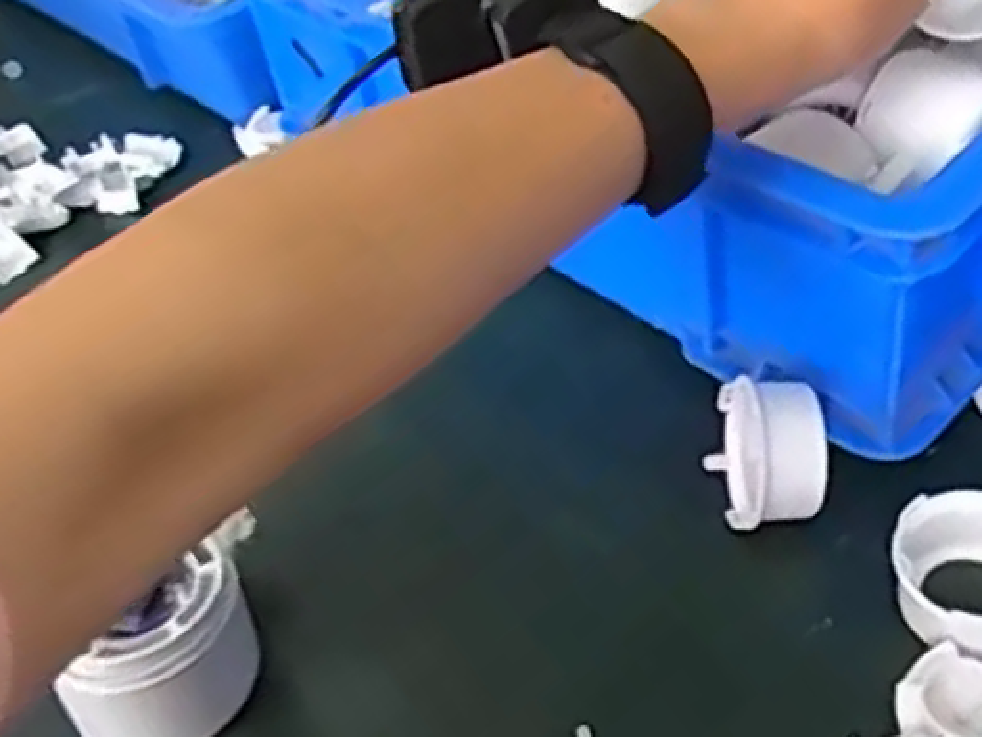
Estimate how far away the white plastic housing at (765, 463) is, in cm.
43.6
